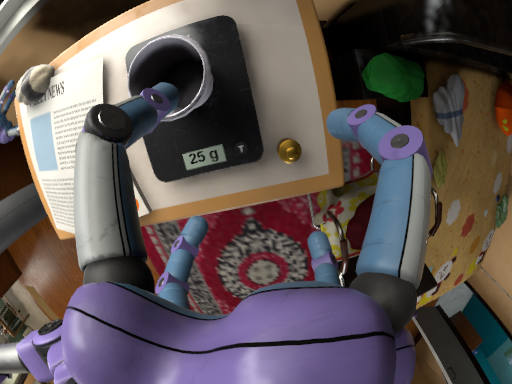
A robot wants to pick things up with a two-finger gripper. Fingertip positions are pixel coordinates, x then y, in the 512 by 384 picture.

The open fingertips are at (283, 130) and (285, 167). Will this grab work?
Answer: Yes

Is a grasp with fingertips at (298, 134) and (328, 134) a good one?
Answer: No

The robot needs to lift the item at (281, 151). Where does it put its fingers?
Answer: [[274, 162], [301, 136]]

